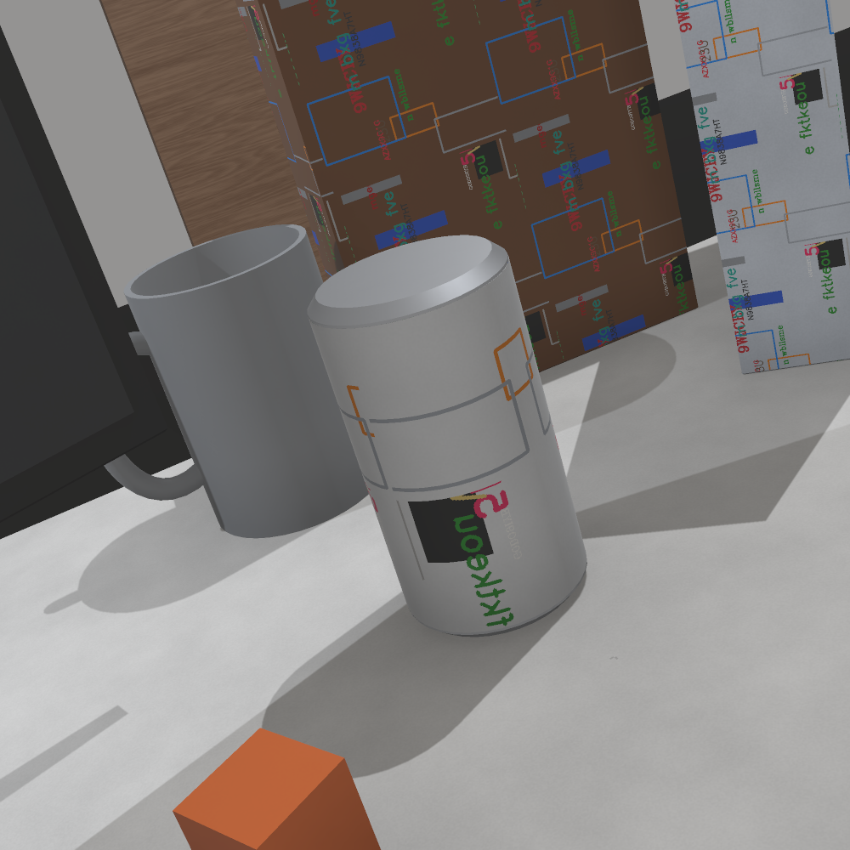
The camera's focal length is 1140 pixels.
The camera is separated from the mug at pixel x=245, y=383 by 18 inches.
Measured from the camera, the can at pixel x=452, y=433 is 14 inches away.
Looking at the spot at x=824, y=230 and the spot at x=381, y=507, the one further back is the spot at x=824, y=230.
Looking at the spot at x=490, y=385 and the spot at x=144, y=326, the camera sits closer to the spot at x=490, y=385.
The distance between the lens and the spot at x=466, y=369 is 13 inches.
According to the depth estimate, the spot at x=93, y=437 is 15 inches from the camera.
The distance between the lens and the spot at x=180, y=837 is 13 inches.
